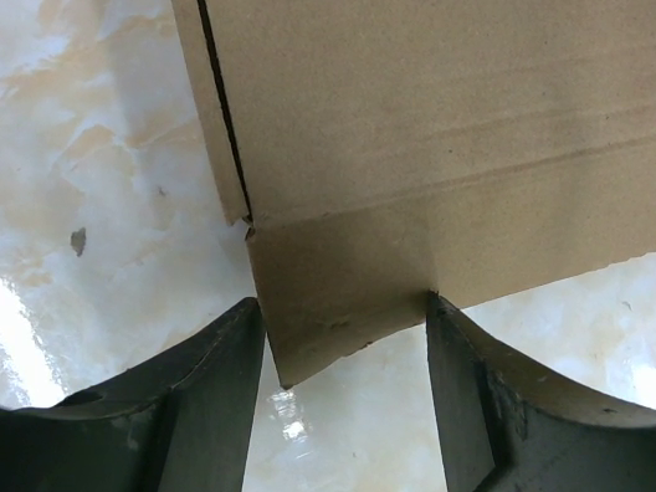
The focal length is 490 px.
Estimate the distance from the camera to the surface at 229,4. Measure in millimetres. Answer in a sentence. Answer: Seen from the camera, the surface at 229,4 lies at a depth of 105 millimeters.
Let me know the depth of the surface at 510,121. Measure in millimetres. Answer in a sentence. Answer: The surface at 510,121 has a depth from the camera of 126 millimeters.
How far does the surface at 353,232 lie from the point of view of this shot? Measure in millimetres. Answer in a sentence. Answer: The range from the camera to the surface at 353,232 is 124 millimeters.
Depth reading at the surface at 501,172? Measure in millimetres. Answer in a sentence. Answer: From the lens, the surface at 501,172 is about 130 millimeters away.
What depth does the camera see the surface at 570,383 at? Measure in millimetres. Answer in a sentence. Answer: The surface at 570,383 has a depth from the camera of 82 millimeters.
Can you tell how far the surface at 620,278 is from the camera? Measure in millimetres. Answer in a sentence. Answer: From where the picture was taken, the surface at 620,278 is about 194 millimeters away.
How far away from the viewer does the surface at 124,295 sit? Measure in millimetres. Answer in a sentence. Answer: The camera's distance to the surface at 124,295 comes out to 156 millimeters.
